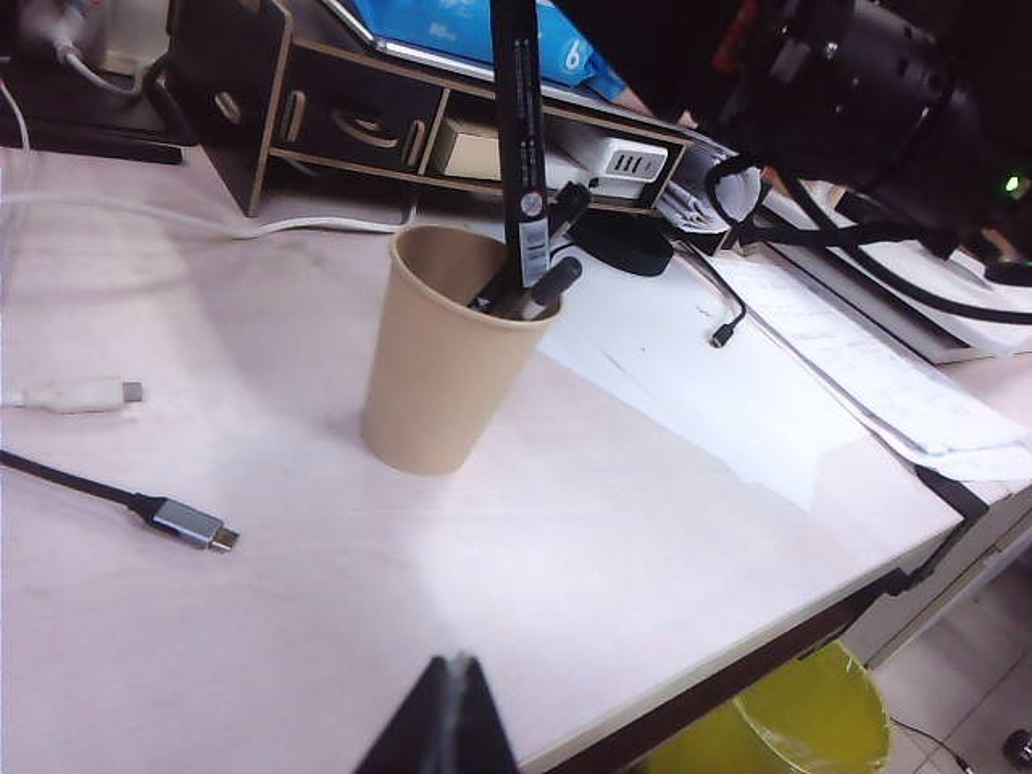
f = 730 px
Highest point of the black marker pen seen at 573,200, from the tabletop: 13.4 cm
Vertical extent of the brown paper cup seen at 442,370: 9.1 cm
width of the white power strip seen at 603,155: 3.1 cm
